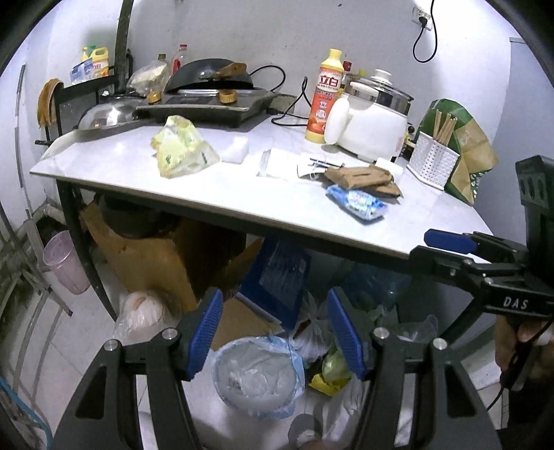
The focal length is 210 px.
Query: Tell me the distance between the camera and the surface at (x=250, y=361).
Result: 59.1 centimetres
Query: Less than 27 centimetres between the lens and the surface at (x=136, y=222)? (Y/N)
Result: N
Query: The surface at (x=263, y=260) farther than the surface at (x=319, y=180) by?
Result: 24.0 centimetres
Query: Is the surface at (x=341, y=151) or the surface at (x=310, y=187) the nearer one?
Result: The surface at (x=310, y=187)
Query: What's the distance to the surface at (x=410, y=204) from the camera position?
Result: 31.3 centimetres
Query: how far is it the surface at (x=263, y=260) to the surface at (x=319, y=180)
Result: 29.5 centimetres
